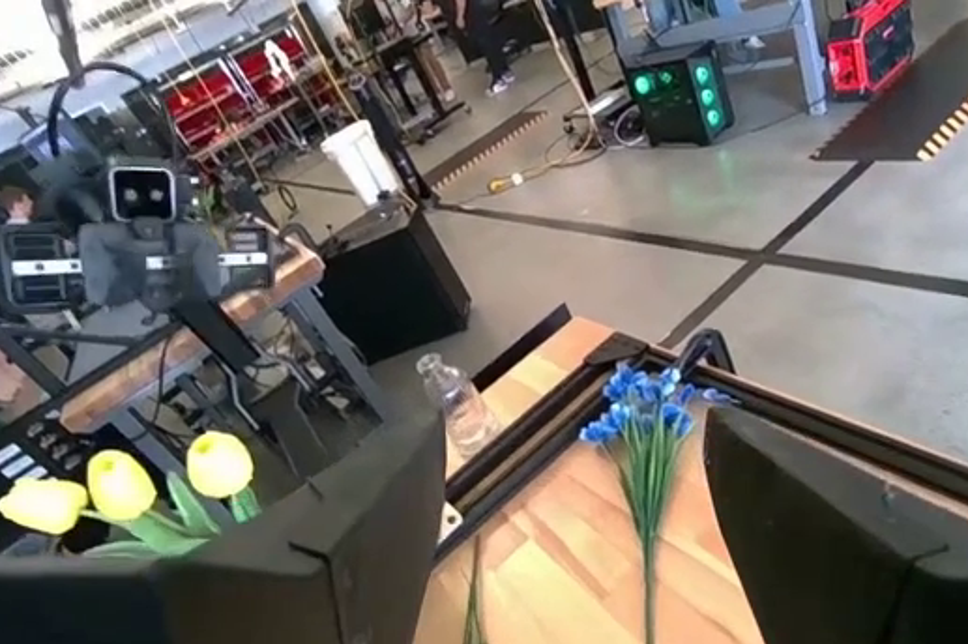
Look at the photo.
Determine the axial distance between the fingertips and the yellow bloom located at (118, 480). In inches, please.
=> Something like 8.9 inches.
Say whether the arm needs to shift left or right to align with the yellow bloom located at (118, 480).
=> That's left.
